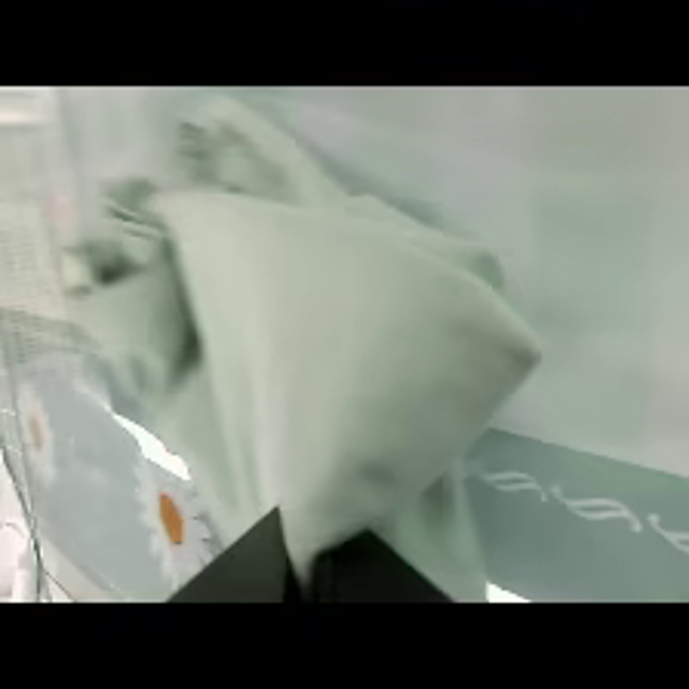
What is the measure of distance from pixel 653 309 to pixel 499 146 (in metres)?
0.063

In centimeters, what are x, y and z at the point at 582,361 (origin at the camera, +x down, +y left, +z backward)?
(-0.7, -8.5, -21.1)

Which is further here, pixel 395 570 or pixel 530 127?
pixel 530 127

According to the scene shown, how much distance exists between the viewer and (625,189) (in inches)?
7.10

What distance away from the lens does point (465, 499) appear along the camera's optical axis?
0.871 ft

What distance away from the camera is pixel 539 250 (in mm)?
207

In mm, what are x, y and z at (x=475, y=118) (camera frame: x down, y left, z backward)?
(-78, -52, -207)

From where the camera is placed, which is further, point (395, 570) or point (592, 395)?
point (592, 395)

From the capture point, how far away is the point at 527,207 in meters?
0.205

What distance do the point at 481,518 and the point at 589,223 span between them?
0.119 m

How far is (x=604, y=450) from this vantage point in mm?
214

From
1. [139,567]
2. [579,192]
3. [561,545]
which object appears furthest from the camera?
[139,567]

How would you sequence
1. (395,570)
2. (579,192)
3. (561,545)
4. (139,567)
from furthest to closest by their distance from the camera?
(139,567), (561,545), (579,192), (395,570)

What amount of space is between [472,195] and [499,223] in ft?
0.042

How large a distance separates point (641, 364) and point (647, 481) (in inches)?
1.43

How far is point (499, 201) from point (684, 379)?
72 mm

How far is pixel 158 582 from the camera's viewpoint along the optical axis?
0.554m

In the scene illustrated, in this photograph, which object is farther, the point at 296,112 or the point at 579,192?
the point at 296,112

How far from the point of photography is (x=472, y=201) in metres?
0.219

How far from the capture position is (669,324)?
0.186 metres

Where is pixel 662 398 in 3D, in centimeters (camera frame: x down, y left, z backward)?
(0.4, -10.0, -19.5)

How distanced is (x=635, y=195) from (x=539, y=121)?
0.108 feet

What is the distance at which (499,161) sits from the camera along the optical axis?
0.676ft
